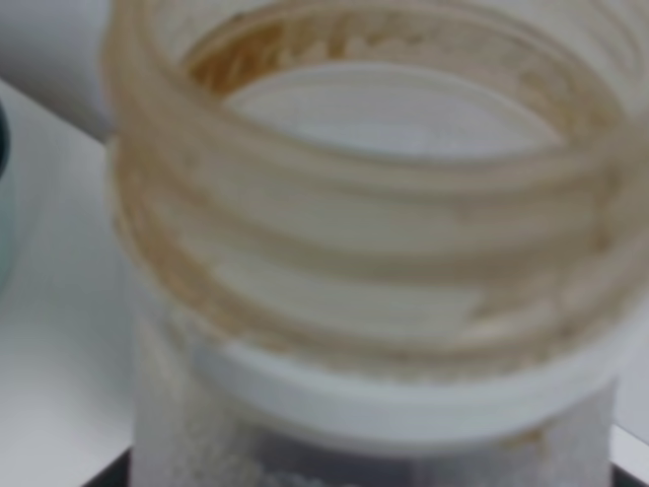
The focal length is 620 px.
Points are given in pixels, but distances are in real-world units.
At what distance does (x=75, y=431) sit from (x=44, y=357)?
0.032 m

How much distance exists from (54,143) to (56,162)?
0.037 ft

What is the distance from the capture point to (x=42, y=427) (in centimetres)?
23.5

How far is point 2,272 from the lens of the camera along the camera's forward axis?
0.839 ft

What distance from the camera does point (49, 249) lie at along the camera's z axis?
0.884 ft

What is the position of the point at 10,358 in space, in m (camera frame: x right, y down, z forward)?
(-0.123, 0.045, 0.243)

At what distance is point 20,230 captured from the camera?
0.268m

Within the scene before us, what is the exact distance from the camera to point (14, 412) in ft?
0.771

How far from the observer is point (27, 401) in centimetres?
23.8

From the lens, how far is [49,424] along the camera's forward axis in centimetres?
23.7

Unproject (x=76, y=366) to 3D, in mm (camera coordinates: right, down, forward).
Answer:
(-100, 49, 250)

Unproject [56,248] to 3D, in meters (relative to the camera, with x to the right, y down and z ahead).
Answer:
(-0.118, 0.002, 0.271)

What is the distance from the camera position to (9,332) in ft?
0.811

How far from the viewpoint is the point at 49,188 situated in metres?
0.284
